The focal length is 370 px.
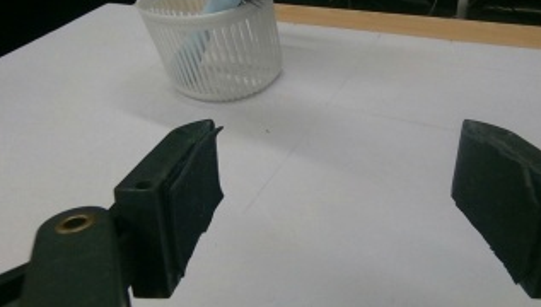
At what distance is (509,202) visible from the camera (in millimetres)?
75

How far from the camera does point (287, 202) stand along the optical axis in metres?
0.267

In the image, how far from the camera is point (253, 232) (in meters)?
0.255

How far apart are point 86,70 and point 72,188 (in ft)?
0.730

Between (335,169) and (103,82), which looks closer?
(335,169)

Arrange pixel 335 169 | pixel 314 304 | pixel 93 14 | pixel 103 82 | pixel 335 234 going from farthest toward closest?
pixel 93 14, pixel 103 82, pixel 335 169, pixel 335 234, pixel 314 304

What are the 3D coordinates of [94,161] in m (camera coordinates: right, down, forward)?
(-0.155, 0.006, 0.346)

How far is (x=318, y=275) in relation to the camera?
0.730ft

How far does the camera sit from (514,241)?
0.074 meters

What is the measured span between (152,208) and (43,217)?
11.14 inches

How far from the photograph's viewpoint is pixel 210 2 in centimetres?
32.2

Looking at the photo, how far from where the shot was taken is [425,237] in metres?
0.225

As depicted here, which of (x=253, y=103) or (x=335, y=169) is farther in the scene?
(x=253, y=103)

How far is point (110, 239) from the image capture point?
0.064 m

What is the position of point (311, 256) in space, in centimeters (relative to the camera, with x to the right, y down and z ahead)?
(2.6, 6.4, 23.2)

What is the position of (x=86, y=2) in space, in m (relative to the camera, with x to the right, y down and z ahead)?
(-0.558, -0.461, 1.159)

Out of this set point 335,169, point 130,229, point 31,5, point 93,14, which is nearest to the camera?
point 130,229

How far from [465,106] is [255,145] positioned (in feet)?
0.601

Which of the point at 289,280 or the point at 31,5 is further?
the point at 31,5

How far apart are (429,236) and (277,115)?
0.570 feet

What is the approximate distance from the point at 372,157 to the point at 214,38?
0.168m

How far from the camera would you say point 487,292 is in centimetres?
19.4

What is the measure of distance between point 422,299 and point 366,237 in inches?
1.92
